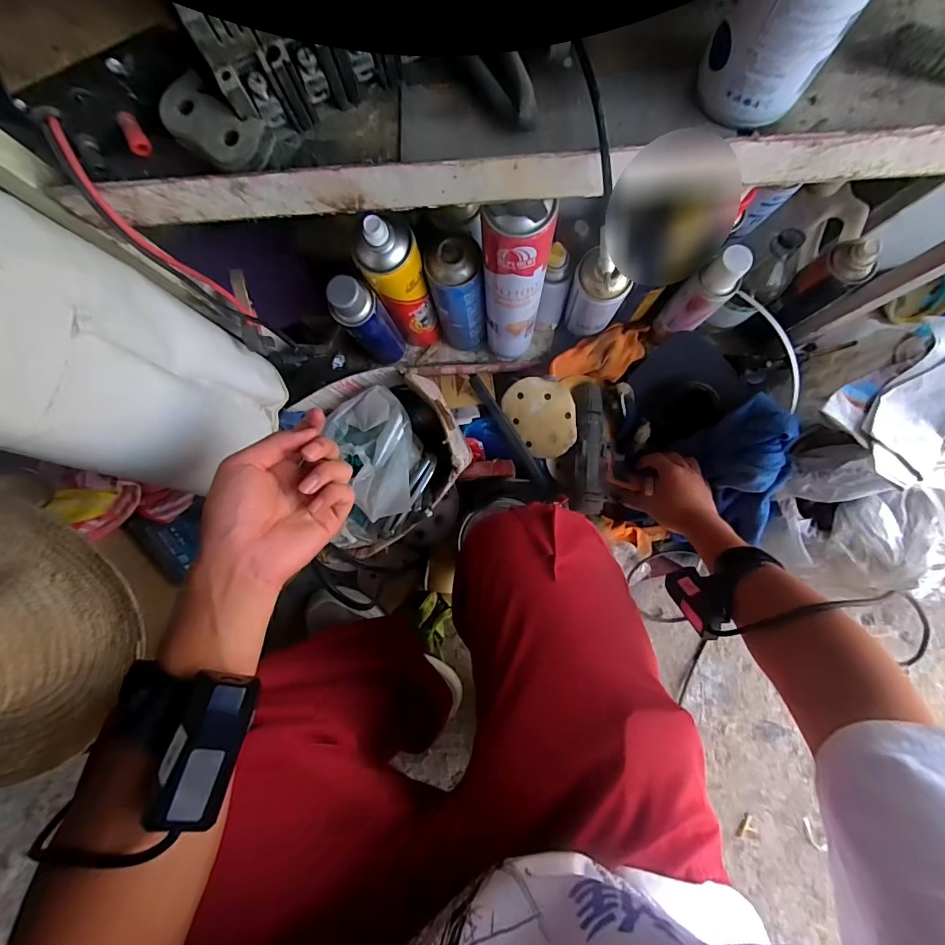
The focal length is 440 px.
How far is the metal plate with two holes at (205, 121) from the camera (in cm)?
25.6
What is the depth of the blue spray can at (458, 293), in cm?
53.9
